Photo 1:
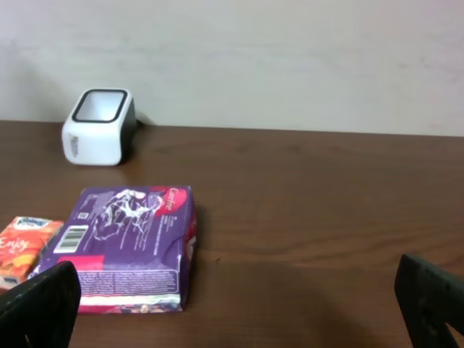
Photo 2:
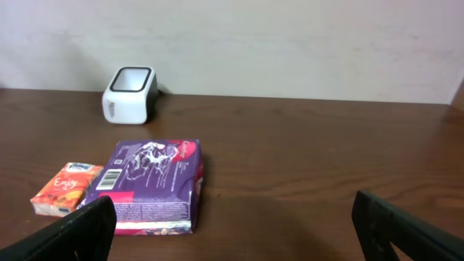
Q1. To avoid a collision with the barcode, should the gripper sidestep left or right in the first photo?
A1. Right.

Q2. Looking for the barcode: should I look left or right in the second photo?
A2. Left.

